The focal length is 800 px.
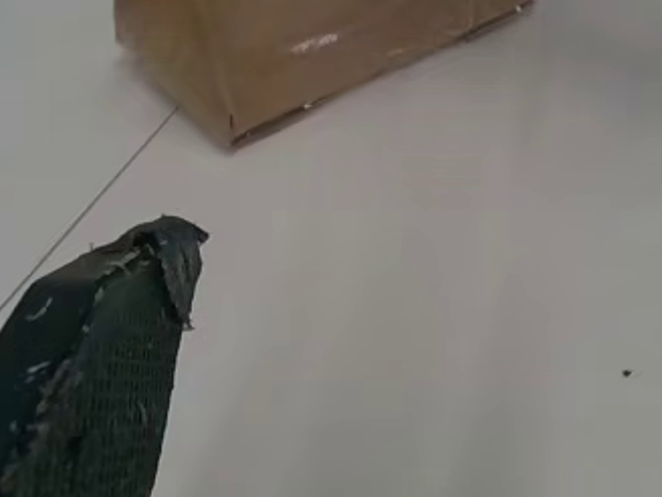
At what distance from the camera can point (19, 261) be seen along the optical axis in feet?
1.111

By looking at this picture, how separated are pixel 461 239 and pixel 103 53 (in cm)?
23.6

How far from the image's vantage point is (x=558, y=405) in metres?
0.271

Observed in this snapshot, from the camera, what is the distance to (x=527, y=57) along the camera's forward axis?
16.24 inches

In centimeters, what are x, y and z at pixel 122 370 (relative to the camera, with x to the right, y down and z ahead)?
(-2.0, 1.2, 8.1)

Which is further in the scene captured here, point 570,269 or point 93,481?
point 570,269

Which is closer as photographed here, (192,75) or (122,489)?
(122,489)

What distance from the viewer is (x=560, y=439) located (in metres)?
0.262

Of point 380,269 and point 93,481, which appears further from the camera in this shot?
point 380,269

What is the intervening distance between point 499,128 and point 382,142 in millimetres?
57

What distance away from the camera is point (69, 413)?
0.228 feet

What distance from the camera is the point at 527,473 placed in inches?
10.07

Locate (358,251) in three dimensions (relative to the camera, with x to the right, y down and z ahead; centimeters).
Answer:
(1.1, 0.1, 32.7)

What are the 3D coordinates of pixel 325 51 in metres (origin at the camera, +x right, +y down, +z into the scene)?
(-0.002, -0.094, 0.376)

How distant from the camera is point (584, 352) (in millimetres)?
284

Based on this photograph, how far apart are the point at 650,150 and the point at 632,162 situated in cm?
1.3

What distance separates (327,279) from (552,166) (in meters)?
0.118

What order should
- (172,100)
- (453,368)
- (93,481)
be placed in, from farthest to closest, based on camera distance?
(172,100) > (453,368) > (93,481)

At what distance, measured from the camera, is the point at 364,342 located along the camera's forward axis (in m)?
0.294

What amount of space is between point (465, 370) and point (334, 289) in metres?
0.062

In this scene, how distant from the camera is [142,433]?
8.6 cm

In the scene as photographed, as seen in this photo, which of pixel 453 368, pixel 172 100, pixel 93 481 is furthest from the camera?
pixel 172 100

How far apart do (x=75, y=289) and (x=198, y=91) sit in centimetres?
30.4
